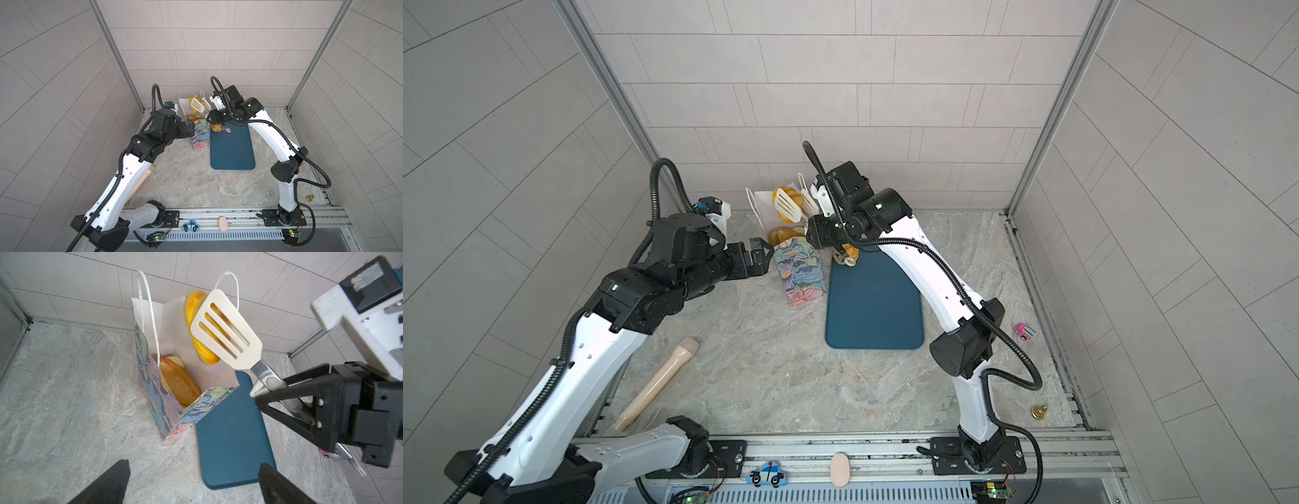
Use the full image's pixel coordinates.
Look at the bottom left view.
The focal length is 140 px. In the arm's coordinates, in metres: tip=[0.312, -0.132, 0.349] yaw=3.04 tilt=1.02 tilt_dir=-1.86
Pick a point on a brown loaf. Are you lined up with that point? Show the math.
Brown loaf: at (176, 380)
Spot straight below the gripper: (153, 473)
Offset right in the picture ≈ 0.016 m
Offset up in the picture ≈ 0.177 m
Picture right, in the arm's axes = (cos(yaw), sin(yaw)) = (cos(3.04), sin(3.04)) = (-0.995, 0.101)
Picture up, in the arm's axes = (-sin(yaw), cos(yaw)) = (-0.101, -0.995)
Move = offset right × picture right + offset up × picture up = 0.016 × (-0.995, 0.101) + 0.177 × (-0.101, -0.995) = (-0.034, -0.174) m
Target = tip + move = (0.312, -0.132) + (-0.034, -0.174) = (0.278, -0.306) m
Length of the move = √((-0.034)² + (-0.174)²) = 0.177 m
Lined up (within 0.02 m)? 0.177 ≥ 0.02, so no
